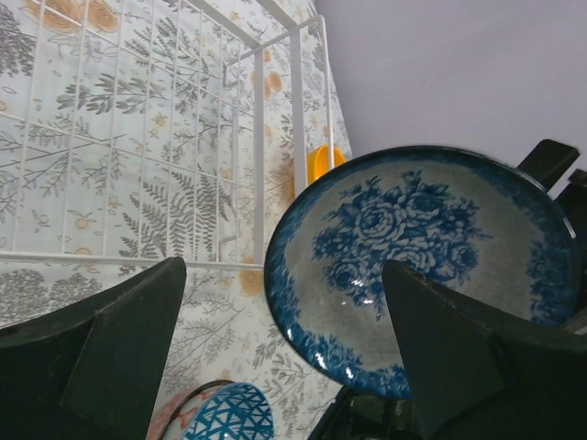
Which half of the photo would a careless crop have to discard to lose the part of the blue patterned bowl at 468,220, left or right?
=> right
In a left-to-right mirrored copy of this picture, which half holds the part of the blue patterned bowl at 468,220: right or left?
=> left
